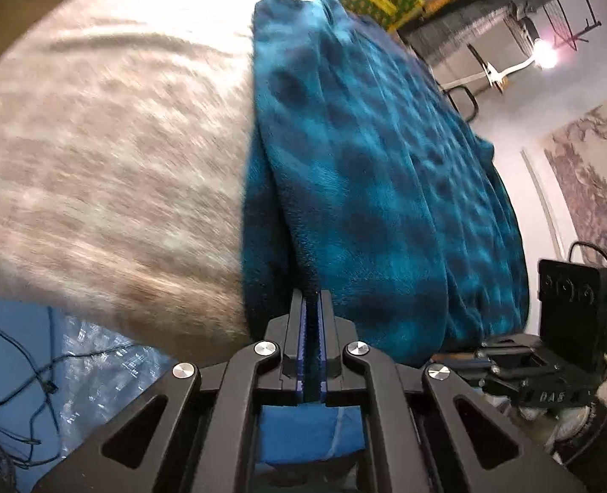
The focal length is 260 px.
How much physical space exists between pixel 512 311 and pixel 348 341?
402mm

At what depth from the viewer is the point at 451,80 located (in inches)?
48.63

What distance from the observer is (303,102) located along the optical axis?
0.202 metres

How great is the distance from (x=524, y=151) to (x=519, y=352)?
4.969 ft

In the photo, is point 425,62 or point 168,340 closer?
point 168,340

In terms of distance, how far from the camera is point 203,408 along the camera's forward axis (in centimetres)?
6.6

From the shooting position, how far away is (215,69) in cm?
18.3

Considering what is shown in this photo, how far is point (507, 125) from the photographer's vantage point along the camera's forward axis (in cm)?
112.6

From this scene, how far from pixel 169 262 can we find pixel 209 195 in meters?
0.049

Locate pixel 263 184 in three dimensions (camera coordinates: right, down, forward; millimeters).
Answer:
(-26, -41, 166)

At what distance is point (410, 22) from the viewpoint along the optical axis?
683mm

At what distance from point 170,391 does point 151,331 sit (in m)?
0.072

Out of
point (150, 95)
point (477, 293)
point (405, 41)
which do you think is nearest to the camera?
point (150, 95)

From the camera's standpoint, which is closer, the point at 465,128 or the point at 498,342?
the point at 498,342

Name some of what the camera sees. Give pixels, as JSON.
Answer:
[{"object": "beige patterned bed cover", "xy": [95, 153]}, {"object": "tree mural", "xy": [596, 196]}, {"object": "bright lamp", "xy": [546, 53]}]

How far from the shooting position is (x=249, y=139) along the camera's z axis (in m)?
0.177

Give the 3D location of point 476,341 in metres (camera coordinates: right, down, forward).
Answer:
(0.193, 0.110, 0.232)

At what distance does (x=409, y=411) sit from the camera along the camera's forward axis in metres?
0.054
